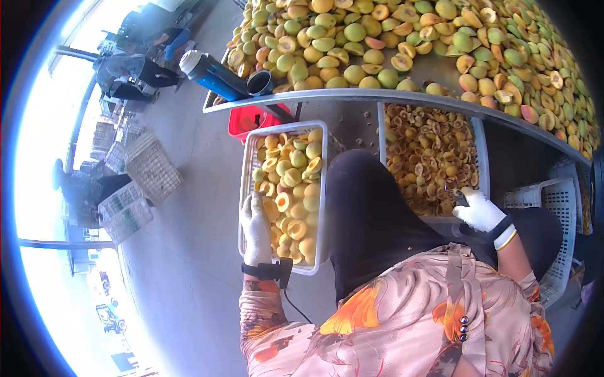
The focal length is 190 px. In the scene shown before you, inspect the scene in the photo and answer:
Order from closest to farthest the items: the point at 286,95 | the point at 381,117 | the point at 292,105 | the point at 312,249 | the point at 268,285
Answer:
the point at 268,285 → the point at 286,95 → the point at 381,117 → the point at 312,249 → the point at 292,105

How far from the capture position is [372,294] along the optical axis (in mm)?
239

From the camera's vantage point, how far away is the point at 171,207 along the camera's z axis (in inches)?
51.58

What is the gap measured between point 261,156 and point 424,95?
0.640m

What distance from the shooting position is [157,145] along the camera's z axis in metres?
1.038

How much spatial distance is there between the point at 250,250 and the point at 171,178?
1.371 m

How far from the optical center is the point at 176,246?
1.362m

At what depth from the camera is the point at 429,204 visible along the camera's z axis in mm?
524

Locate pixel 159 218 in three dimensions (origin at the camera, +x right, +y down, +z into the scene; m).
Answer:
(-1.388, 0.220, 1.362)

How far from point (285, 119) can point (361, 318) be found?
786 mm

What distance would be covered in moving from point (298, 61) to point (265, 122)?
0.343 m

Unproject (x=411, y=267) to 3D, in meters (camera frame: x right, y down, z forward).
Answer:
(0.156, 0.113, 0.258)

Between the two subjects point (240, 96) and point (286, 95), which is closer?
point (286, 95)

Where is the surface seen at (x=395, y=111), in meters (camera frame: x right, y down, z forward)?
(0.284, -0.282, 0.568)

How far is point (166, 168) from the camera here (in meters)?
1.185

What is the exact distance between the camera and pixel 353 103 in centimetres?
85.9

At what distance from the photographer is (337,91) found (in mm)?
420

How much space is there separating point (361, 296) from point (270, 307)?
0.641 feet

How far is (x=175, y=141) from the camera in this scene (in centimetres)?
160.4

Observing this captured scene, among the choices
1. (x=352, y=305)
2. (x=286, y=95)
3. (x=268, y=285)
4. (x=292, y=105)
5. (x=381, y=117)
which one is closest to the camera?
(x=352, y=305)

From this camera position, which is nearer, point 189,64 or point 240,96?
point 189,64

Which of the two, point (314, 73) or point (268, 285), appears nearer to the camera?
point (268, 285)

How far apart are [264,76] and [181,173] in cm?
133.1
